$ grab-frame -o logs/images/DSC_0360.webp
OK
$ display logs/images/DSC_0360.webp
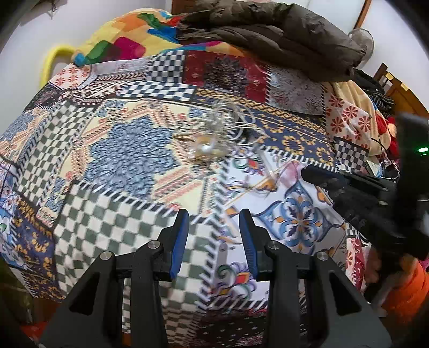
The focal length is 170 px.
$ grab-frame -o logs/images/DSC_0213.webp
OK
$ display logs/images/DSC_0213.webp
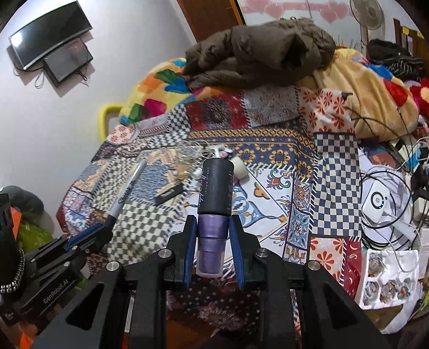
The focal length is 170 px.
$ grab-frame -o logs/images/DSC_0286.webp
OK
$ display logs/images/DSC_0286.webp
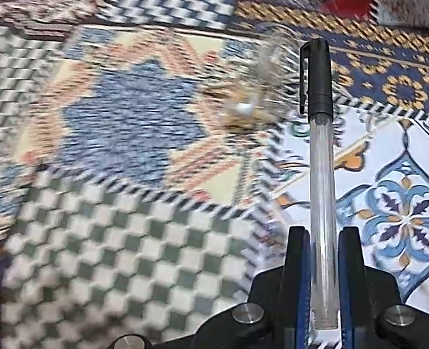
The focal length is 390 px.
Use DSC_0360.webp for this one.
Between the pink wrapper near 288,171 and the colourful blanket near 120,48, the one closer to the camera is the pink wrapper.
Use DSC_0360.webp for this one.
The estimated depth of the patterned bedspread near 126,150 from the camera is 19.3 cm.
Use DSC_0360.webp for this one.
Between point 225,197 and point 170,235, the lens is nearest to point 170,235.
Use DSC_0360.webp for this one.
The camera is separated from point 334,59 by 20.0 cm.
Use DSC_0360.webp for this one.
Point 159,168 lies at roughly 18.8 cm from the camera.
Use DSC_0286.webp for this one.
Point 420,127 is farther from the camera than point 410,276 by 5.6 cm.
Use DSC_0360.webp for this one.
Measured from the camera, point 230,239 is 15.9 cm away.
